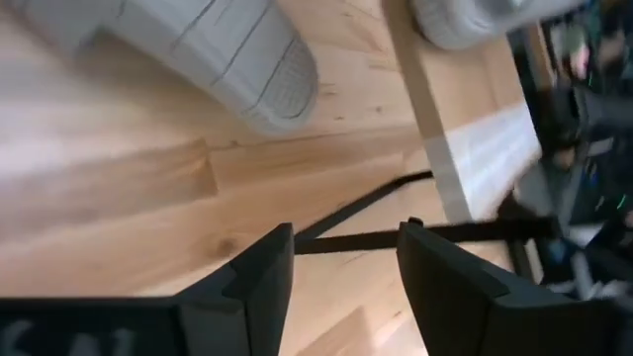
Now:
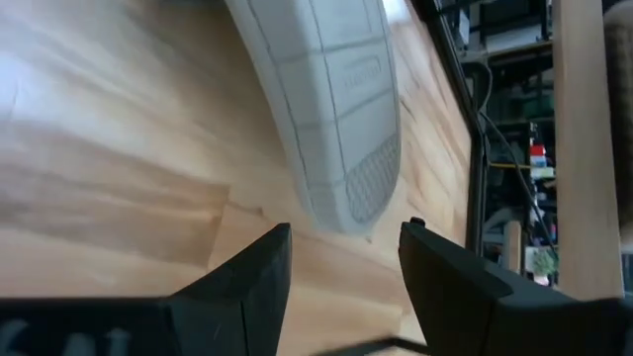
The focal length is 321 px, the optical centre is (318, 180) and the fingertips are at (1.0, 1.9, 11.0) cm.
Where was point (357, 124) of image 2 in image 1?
[251, 54]
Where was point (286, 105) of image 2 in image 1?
[192, 75]
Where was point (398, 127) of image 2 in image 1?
[294, 30]
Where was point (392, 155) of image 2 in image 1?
[299, 55]
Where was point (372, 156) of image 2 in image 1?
[279, 68]
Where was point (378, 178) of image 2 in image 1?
[294, 79]
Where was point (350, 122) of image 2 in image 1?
[243, 57]
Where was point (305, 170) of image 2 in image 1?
[232, 106]
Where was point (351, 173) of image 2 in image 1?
[265, 91]
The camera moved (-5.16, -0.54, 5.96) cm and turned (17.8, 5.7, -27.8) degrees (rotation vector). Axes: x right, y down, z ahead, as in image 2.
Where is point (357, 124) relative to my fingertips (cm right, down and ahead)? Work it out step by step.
Match in image 1: (251, 54)
Lens distortion: small
With the camera's turn undone = (251, 54) rotated by (-17.8, -5.7, 27.8) degrees = (265, 132)
Shift in x = 265 − 357 = -92 px
Pixels from centre = 265 − 318 = -53 px
Depth = (focal length × move right − pixels from centre × move ahead) / shift = (321 × (-5.16) − (-53) × 5.96) / (-92) = (-1656.36 − (-315.88)) / (-92) = -1340.48 / (-92) = 14.6 cm
Right of the camera = (x − centre x) × depth / focal length = (357 − 318) × 14.6 / 321 = 1.8 cm
Down from the camera = (y − centre y) × depth / focal length = (124 − 180) × 14.6 / 321 = -2.5 cm
From the fingertips = (right, down, depth) − fingertips = (1.8, -2.5, 14.6) − (1.0, 1.9, 11.0) = (0.8, -4.4, 3.6) cm
Between the fingers? no
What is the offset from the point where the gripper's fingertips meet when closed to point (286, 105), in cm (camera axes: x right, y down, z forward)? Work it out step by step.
Match in image 1: (192, 75)
Lens distortion: small
With the camera's turn undone = (192, 75) rotated by (-17.8, -5.7, 27.8) degrees = (205, 122)
Shift in x = 205 − 286 = -81 px
Pixels from centre = 205 − 318 = -113 px
Depth = (focal length × move right − pixels from centre × move ahead) / shift = (321 × (-5.16) − (-113) × 5.96) / (-81) = (-1656.36 − (-673.48)) / (-81) = -982.88 / (-81) = 12.1 cm
Right of the camera = (x − centre x) × depth / focal length = (286 − 318) × 12.1 / 321 = -1.2 cm
Down from the camera = (y − centre y) × depth / focal length = (105 − 180) × 12.1 / 321 = -2.8 cm
From the fingertips = (right, down, depth) − fingertips = (-1.2, -2.8, 12.1) − (1.0, 1.9, 11.0) = (-2.2, -4.7, 1.1) cm
Between the fingers? no
